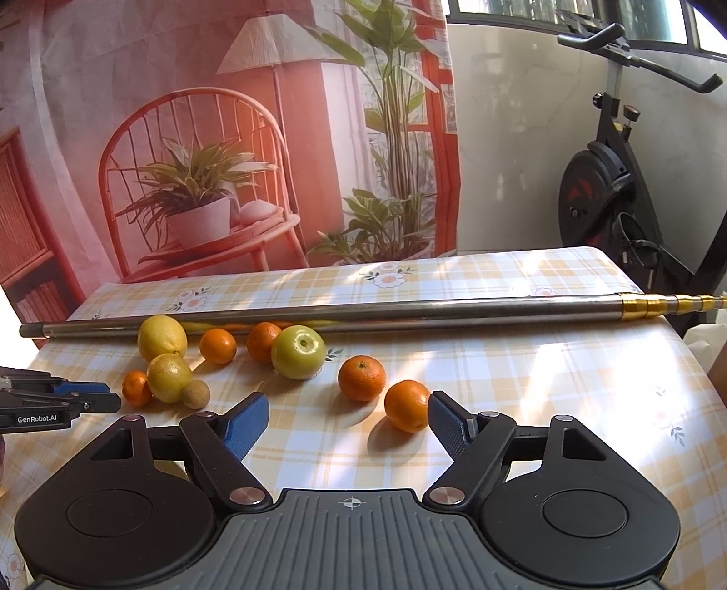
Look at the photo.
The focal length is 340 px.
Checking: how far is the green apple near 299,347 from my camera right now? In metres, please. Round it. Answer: 0.28 metres.
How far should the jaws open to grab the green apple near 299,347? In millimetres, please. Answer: 46 millimetres.
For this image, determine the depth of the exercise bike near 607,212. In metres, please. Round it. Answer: 0.77 metres.
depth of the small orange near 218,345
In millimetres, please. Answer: 314 millimetres.
